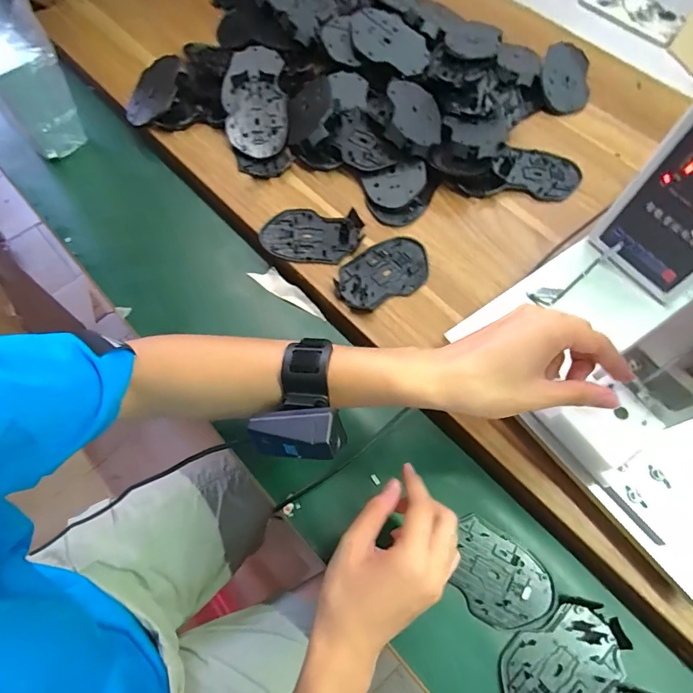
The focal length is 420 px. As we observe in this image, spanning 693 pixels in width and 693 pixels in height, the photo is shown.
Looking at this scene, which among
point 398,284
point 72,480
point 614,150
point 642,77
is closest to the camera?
point 398,284

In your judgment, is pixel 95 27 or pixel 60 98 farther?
pixel 95 27

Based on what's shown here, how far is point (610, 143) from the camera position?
614 millimetres

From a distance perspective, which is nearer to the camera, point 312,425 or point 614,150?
point 312,425

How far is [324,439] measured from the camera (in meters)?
0.279

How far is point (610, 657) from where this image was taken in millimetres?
338

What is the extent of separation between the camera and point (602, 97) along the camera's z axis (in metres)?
0.641

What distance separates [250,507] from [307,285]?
31.5 centimetres

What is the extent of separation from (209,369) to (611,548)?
0.377m

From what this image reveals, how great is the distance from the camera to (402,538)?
0.298 m

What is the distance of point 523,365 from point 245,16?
681 millimetres

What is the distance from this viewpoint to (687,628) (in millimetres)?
334

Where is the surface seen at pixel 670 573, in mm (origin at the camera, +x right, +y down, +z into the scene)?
(261, 185, 333)

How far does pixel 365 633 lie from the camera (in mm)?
277

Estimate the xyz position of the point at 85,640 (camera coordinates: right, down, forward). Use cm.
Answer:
(-25.1, 28.3, 36.8)

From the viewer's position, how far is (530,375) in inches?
11.49

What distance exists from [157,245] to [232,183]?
0.119 m

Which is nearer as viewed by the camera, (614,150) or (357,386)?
(357,386)

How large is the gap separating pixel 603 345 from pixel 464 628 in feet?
0.866

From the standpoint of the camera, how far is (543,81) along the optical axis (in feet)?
2.059

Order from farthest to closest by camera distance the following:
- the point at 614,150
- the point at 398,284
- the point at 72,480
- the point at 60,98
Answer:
the point at 72,480, the point at 614,150, the point at 60,98, the point at 398,284

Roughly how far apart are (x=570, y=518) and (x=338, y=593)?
0.227 m

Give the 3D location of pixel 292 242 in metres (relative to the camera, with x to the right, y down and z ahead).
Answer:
(-0.063, -0.115, 0.501)
